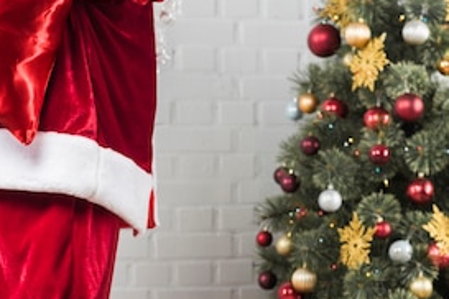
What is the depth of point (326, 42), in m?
3.44
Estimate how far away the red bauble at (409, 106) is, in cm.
318.6
